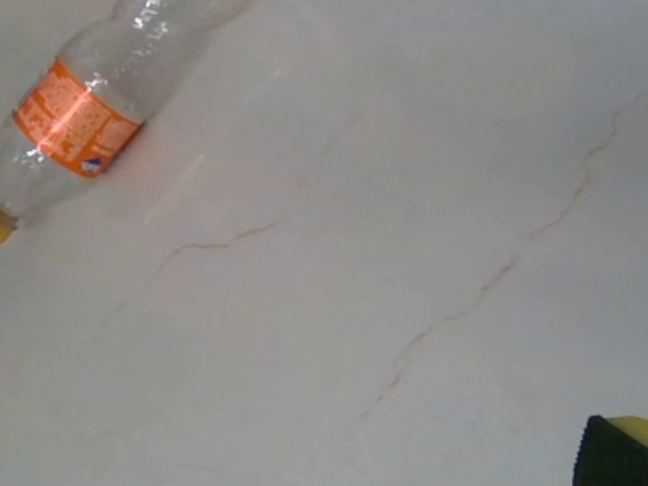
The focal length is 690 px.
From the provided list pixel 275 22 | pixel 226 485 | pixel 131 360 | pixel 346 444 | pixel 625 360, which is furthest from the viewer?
pixel 275 22

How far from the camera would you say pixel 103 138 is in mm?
417

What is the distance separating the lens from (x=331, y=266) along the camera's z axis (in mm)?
330

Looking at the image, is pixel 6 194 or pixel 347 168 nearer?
pixel 347 168

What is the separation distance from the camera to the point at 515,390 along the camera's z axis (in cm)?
26.8

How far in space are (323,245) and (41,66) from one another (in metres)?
0.372

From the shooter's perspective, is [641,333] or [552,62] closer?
[641,333]

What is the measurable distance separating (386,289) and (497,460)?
83 mm

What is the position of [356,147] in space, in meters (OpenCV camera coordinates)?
(0.015, -0.048, 0.349)

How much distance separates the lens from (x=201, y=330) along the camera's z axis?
359 millimetres

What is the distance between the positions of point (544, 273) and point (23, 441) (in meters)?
0.310

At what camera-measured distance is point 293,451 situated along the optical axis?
305 millimetres

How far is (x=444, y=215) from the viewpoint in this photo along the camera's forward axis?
30.9cm

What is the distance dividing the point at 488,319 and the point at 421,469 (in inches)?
2.47

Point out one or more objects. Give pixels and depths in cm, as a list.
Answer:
- orange-labelled bottle [88, 118]: 40.6 cm

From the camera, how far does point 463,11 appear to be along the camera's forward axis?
34.4 centimetres

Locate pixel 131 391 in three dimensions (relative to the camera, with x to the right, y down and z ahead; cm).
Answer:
(-10.5, 8.1, 36.9)

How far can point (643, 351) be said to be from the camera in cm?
25.1
